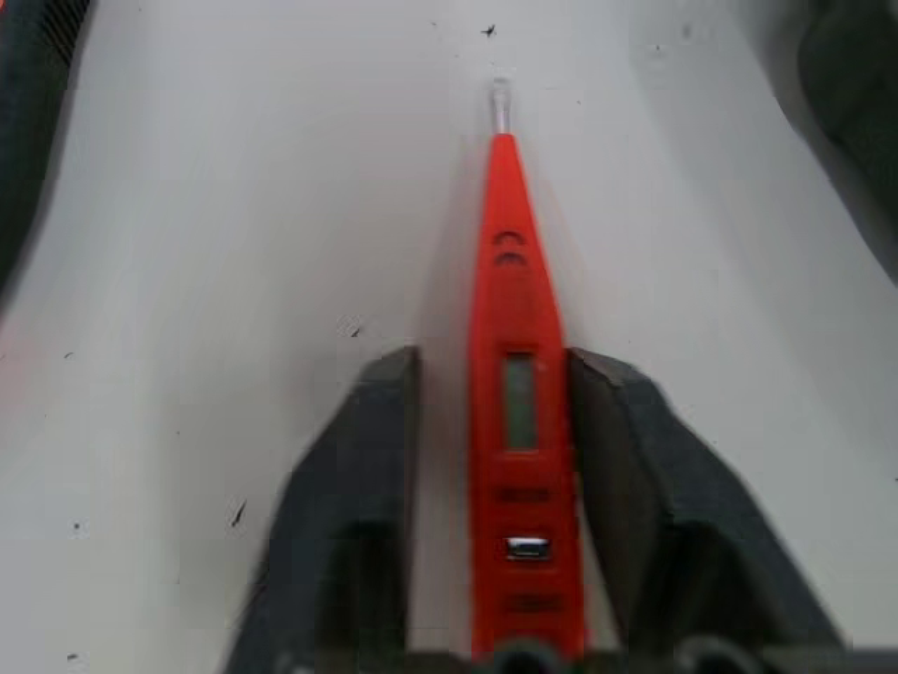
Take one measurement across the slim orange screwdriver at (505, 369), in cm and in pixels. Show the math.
True size ≈ 1.7 cm
Edges: (469, 370), (565, 368)
Apparent size = sqrt((565 - 469)^2 + (370 - 368)^2) = 96 px
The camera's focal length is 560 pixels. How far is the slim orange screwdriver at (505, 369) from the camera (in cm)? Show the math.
Depth = focal length * true size / apparent size = 560 * 1.7 / 96 = 9.9 cm
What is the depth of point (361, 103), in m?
0.114
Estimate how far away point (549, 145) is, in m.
0.110
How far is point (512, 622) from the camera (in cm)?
8.3
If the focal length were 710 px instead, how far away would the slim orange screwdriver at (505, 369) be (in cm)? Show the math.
Depth = focal length * true size / apparent size = 710 * 1.7 / 96 = 12.6 cm
